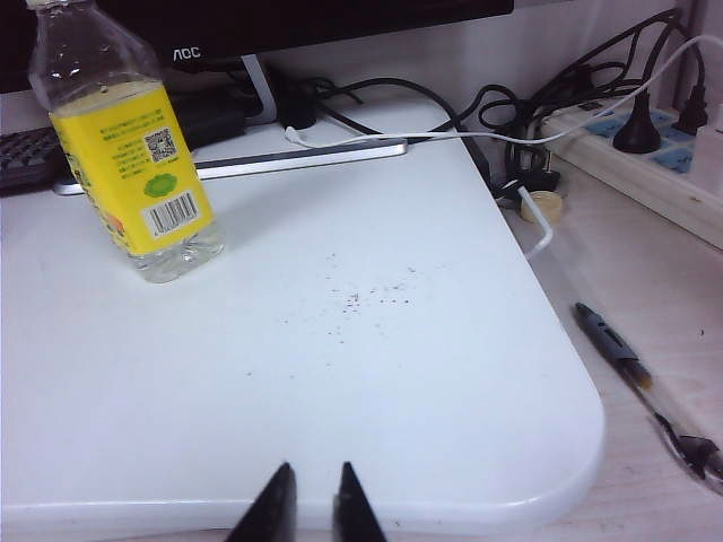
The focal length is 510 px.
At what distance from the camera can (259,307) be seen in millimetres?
281

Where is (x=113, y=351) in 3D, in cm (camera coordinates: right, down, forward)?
(-13.2, 4.3, 26.7)

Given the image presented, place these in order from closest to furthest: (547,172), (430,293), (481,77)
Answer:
(430,293), (547,172), (481,77)

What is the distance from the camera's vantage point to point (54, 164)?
452 mm

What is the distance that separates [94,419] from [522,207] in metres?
0.312

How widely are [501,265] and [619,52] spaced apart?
1.236 ft

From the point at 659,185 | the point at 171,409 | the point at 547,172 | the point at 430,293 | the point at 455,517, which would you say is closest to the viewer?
the point at 455,517

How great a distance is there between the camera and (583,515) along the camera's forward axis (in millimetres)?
220

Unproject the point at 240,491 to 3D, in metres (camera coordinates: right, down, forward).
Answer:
(-0.047, 0.083, 0.191)

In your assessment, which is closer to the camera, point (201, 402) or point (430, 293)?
point (201, 402)

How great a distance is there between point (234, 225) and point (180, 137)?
3.33 inches

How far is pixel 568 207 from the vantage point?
432 millimetres

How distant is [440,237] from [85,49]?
0.695 ft

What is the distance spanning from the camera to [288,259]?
0.317m

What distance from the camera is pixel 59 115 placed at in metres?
0.258

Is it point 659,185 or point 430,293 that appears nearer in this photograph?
point 430,293

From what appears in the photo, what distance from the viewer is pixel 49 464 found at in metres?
0.213

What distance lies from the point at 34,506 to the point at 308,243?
19.3 cm

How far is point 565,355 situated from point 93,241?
0.325 metres

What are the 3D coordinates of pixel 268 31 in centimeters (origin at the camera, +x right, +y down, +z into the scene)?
(-8.2, -19.6, 42.4)

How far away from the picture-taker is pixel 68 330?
0.941ft

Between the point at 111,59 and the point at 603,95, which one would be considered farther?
the point at 603,95

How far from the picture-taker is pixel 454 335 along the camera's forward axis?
9.56 inches
